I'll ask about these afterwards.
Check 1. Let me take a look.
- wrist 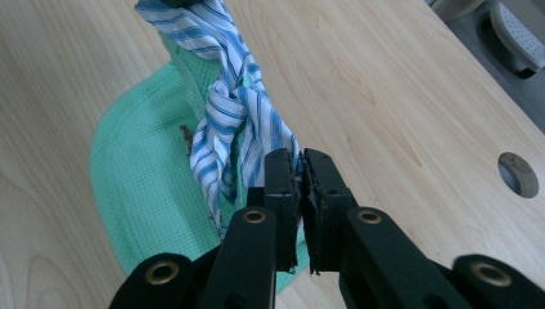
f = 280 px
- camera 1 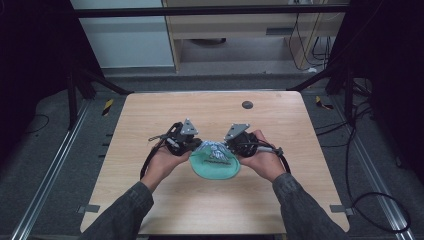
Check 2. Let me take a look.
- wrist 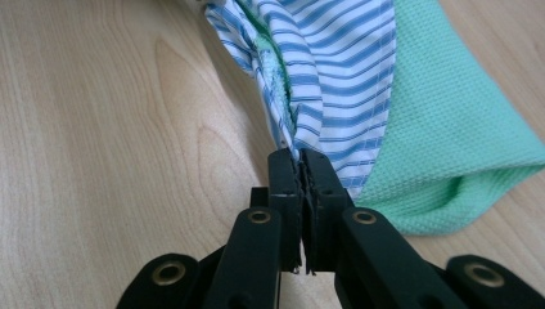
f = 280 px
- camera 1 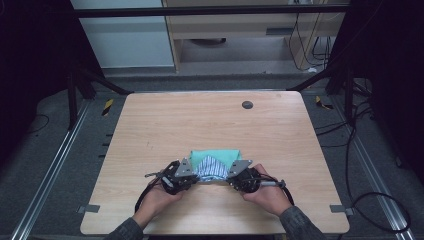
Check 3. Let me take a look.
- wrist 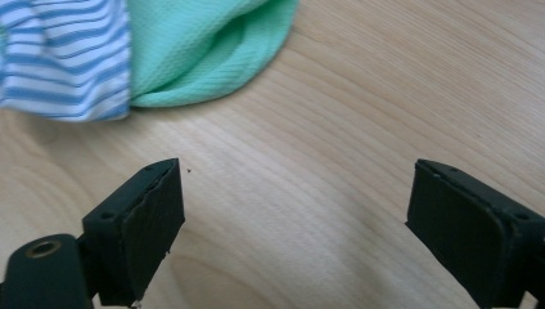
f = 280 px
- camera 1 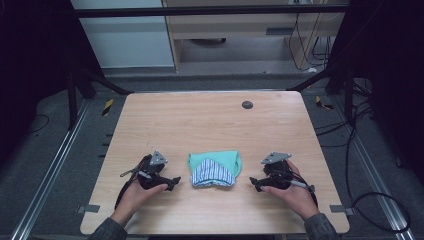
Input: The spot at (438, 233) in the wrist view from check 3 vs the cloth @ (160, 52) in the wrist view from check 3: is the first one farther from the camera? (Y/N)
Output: N
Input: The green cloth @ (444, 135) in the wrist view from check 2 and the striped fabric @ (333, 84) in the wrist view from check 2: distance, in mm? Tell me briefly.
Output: About 60 mm.
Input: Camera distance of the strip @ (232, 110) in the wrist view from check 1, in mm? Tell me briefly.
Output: I'd say 100 mm.
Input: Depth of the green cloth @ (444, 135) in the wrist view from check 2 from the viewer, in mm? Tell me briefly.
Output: Close to 137 mm.
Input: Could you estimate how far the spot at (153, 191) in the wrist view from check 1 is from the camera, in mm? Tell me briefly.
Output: Roughly 183 mm from the viewpoint.
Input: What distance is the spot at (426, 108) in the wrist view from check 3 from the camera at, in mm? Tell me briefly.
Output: Looks like 143 mm.
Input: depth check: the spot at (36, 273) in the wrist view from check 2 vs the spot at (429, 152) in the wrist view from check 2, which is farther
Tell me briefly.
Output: The spot at (429, 152) in the wrist view from check 2 is more distant.
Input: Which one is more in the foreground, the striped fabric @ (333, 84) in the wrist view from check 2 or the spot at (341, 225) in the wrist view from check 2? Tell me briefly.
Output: The spot at (341, 225) in the wrist view from check 2 is closest.
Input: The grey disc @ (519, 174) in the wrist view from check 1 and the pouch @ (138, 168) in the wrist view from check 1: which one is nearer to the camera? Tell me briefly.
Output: The pouch is nearer.
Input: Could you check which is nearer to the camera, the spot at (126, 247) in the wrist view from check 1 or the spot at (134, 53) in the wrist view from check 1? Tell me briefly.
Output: Pretty sure it's the spot at (126, 247) in the wrist view from check 1.
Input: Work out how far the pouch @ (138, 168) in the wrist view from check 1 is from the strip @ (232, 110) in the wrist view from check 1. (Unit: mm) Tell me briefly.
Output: Estimated: 118 mm.
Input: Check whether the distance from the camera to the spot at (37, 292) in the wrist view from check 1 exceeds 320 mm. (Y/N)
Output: N
